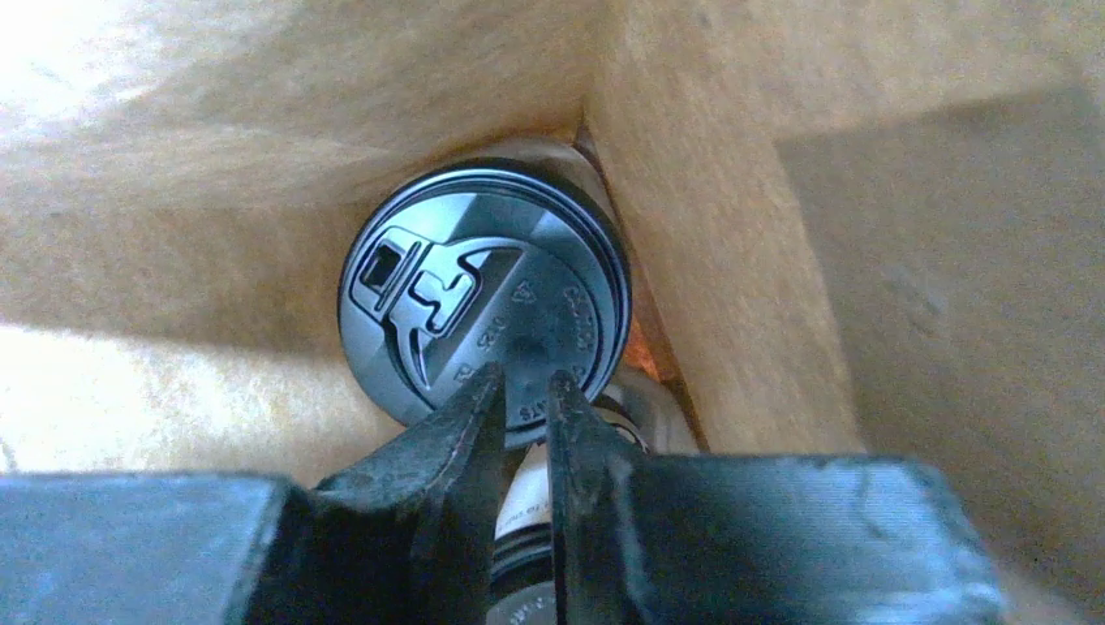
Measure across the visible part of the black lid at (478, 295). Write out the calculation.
Real size ≈ 7.7 cm
Edge pixels: (346, 266), (627, 329)
Apparent size = √((627 − 346)² + (329 − 266)²) = 288 px
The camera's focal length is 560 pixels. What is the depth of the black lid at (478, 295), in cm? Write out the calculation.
Depth = focal length × real size / apparent size = 560 × 7.7 / 288 = 15.0 cm
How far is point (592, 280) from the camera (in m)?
0.142
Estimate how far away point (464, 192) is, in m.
0.139
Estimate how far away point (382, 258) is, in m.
0.147
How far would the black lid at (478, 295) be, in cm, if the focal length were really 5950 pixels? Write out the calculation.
Depth = focal length × real size / apparent size = 5950 × 7.7 / 288 = 159.1 cm
